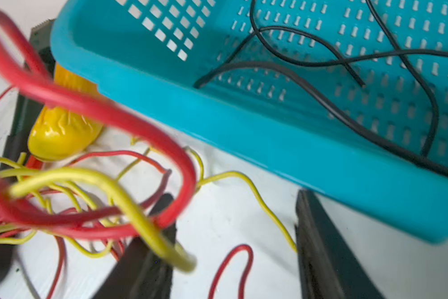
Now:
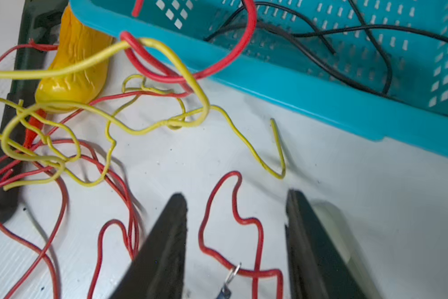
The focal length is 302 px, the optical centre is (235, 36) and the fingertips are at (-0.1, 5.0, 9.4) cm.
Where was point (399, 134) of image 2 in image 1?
out of view
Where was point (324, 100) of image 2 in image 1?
[353, 175]
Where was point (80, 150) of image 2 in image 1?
[76, 203]
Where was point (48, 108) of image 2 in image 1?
[43, 156]
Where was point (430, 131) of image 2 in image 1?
out of view
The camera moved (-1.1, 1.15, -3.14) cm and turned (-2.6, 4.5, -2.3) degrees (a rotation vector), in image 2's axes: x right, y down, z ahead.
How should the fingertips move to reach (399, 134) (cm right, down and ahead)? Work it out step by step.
Match in image 1: out of view, so can't triangulate
Depth: about 11.4 cm
Right of the camera: about 6.2 cm
Down from the camera: about 3.5 cm
Offset = (right, down, depth) - fingertips = (6.2, 3.5, 11.4) - (-0.1, 5.0, 9.4) = (6.3, -1.5, 2.0) cm
Would closing now pinch that exact spot? no
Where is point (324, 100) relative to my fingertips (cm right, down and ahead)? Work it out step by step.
Match in image 1: (353, 175)
Lens distortion: small
With the camera's turn undone = (353, 175) rotated by (2.6, -4.5, 2.3) degrees = (319, 159)
Parallax in y = 159 - 100 = 59 px
Pixels from centre = 159 - 36 = 123 px
Depth = (focal length * move down - pixels from centre * move ahead) / parallax = (302 * 1.15 - 123 * (-3.14)) / 59 = (347.3 - (-386.22)) / 59 = 733.52 / 59 = 12.4 cm
Right of the camera = (x - centre x) * depth / focal length = (324 - 235) * 12.4 / 302 = 3.7 cm
Down from the camera = (y - centre y) * depth / focal length = (100 - 36) * 12.4 / 302 = 2.6 cm
Offset = (right, down, depth) - fingertips = (3.7, 2.6, 12.4) - (-0.1, 5.0, 9.4) = (3.8, -2.4, 3.0) cm
Would closing now pinch that exact spot? no
